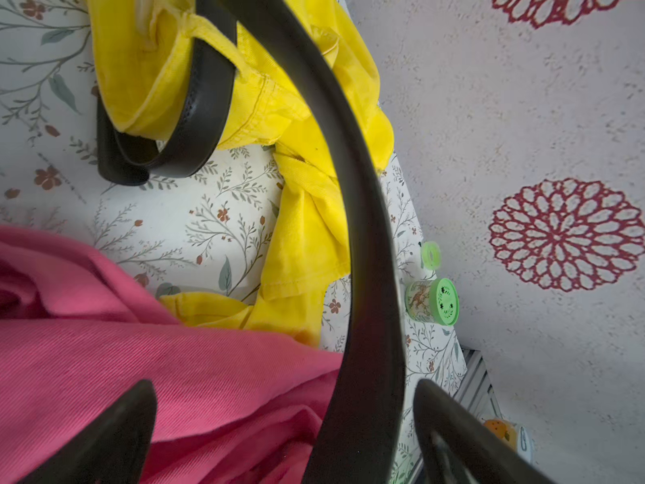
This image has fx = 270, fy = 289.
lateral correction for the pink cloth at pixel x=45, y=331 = left
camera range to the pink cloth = 14.0 cm
